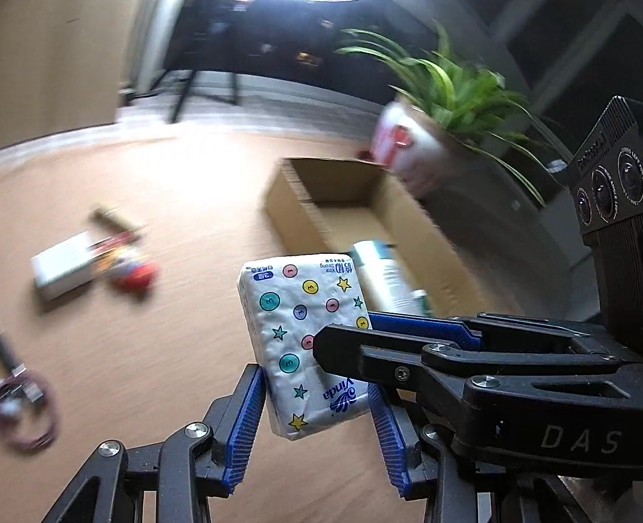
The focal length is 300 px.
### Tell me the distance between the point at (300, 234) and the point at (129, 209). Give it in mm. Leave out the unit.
166

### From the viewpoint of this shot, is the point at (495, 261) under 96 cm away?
Yes.

